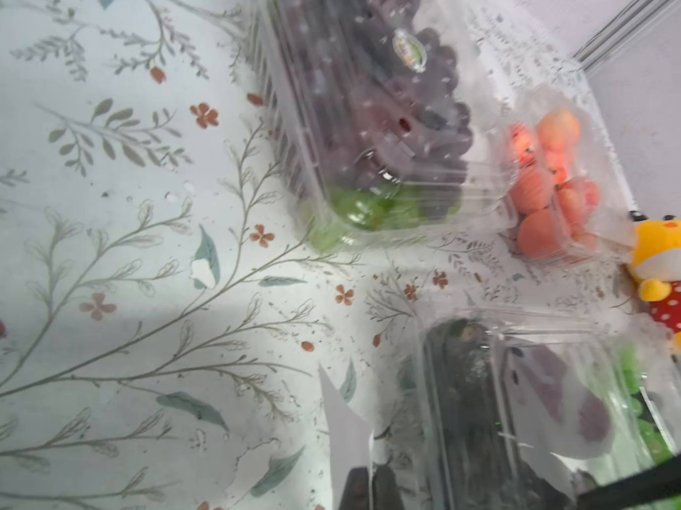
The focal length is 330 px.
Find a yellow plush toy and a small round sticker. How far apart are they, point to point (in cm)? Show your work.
Yellow plush toy: pixel (674, 253), depth ≈ 41.9 cm
Small round sticker: pixel (409, 48), depth ≈ 18.2 cm
Gap across the image ≈ 36.5 cm
Depth gap = 41.9 - 18.2 = 23.7 cm
Distance = √(gap across the image² + depth gap²) = √(36.5² + 23.7²) = 43.5 cm
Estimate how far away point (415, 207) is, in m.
0.193
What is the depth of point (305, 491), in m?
0.171
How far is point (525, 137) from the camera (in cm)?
33.8
